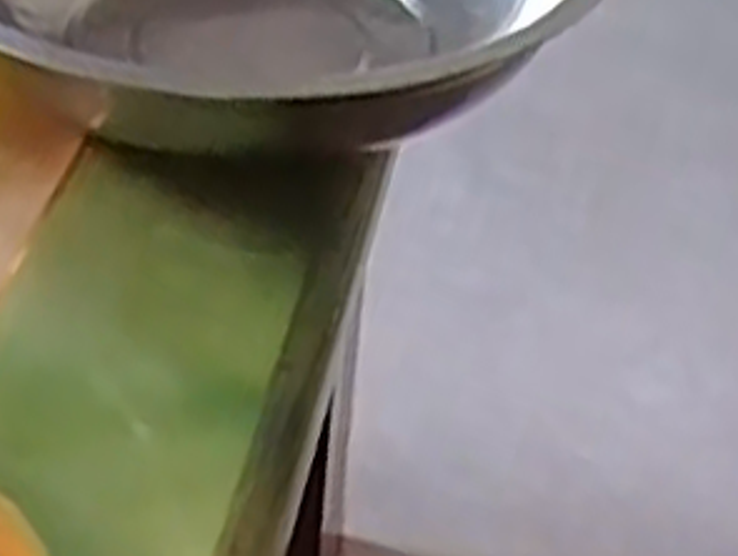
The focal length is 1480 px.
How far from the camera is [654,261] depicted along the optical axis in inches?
57.14

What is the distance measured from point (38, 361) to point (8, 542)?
0.060m

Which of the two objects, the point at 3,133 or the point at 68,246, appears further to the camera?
the point at 3,133

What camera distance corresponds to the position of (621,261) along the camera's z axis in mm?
1426

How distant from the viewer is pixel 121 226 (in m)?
0.470

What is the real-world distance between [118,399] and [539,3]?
0.715ft

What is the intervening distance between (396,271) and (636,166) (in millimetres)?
369

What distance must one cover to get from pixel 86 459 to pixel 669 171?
1106mm

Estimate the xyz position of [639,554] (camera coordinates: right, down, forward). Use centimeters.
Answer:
(18.7, 19.0, 103.6)

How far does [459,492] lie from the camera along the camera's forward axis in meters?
1.019

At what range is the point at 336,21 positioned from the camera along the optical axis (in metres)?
0.588

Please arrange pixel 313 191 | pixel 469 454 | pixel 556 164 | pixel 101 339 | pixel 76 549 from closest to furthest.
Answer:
pixel 76 549, pixel 101 339, pixel 313 191, pixel 469 454, pixel 556 164

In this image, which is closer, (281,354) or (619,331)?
(281,354)

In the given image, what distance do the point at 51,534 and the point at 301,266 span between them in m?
0.124

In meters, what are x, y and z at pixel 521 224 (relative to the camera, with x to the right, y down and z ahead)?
(0.138, -0.049, 1.340)

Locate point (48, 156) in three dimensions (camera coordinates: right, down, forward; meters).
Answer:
(-0.109, -0.041, 0.503)

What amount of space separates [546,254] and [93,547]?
101.0 cm

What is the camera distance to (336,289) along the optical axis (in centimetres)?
48.4

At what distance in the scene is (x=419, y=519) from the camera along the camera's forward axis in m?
1.001

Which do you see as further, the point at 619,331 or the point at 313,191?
the point at 619,331

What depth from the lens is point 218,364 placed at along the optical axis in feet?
1.424

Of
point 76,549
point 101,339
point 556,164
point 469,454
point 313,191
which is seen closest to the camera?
point 76,549

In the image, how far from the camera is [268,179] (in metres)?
0.492
